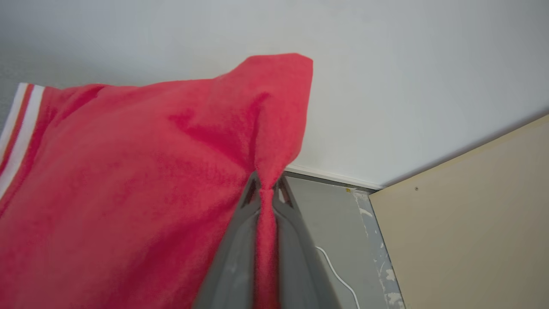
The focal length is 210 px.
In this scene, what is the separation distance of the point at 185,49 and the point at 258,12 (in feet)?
0.449

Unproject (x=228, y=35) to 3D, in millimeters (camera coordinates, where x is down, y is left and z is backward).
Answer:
(-190, 72, -340)

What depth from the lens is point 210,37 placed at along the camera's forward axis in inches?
13.39

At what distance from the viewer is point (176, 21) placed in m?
0.312

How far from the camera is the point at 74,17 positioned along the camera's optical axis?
0.938 ft

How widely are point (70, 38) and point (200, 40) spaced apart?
19.6cm

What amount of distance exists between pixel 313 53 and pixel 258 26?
0.113m

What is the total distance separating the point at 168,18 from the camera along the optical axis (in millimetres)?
307

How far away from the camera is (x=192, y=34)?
0.331m

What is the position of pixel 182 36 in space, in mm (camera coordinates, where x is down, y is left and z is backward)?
(-185, 146, -333)

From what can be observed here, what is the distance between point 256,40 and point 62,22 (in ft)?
0.940

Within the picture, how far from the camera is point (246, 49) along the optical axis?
0.364 metres

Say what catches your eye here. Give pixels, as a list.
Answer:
- grey floor (326,214)
- pale wall (407,85)
- thin white cable (345,284)
- beige panel (472,214)
- red garment (129,192)

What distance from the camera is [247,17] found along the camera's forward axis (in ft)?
1.045

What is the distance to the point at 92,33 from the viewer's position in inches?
12.15
